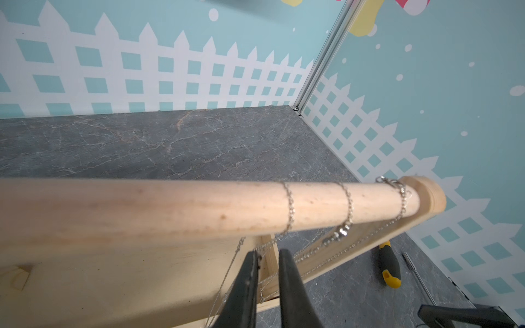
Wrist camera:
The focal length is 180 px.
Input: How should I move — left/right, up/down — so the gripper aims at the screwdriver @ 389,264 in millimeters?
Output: right by 239 millimeters, down by 242 millimeters
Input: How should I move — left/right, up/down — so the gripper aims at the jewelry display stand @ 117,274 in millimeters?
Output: left by 176 millimeters, down by 126 millimeters
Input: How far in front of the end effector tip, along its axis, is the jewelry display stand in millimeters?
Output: around 76 millimeters
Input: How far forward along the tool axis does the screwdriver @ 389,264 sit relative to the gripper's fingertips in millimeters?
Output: around 166 millimeters
